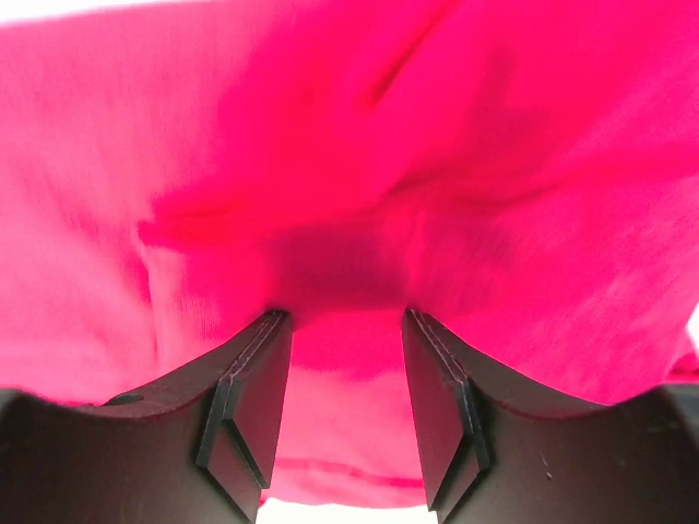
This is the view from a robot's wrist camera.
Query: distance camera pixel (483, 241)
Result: From where the picture was taken, pixel (483, 241) is about 12.8 cm away.
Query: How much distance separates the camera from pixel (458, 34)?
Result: Pixel (458, 34) sits 9.8 cm from the camera.
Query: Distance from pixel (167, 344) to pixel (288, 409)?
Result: The Euclidean distance from pixel (288, 409) to pixel (167, 344) measures 5.4 cm.
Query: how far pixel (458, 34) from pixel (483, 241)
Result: The distance from pixel (458, 34) to pixel (483, 241) is 5.7 cm.
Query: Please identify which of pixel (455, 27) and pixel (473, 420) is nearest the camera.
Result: In the depth comparison of pixel (455, 27) and pixel (473, 420), the closer one is pixel (473, 420).
